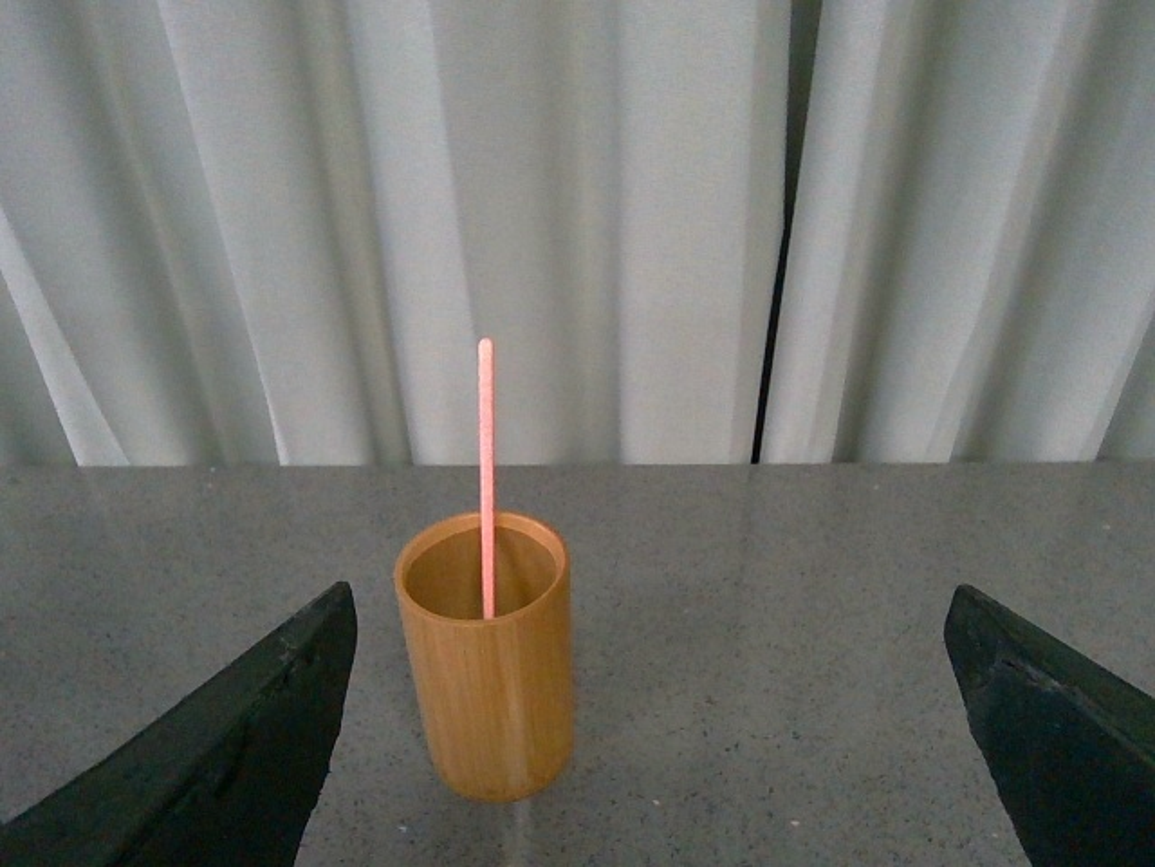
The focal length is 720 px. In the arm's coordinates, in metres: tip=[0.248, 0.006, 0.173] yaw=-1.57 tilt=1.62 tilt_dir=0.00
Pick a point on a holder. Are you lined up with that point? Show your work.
Holder: pixel (488, 660)
Where the gripper would land, going straight down: below the image
Gap right in the image ≈ -0.052 m
Gap up in the image ≈ 0.154 m
Image right, in the arm's axes = (cos(yaw), sin(yaw)) = (cos(-1.57), sin(-1.57)) = (0.001, -1.000)
Image up, in the arm's axes = (-sin(yaw), cos(yaw)) = (1.000, 0.001)
Move = gap right × image right + gap up × image up = -0.052 × (0.001, -1.000) + 0.154 × (1.000, 0.001) = (0.154, 0.052) m
New position = tip + move = (0.248, 0.006) + (0.154, 0.052) = (0.402, 0.058) m
Distance to move = √(0.154² + 0.052²) = 0.163 m
Lined up (within 0.02 m)? 0.163 ≥ 0.02, so no
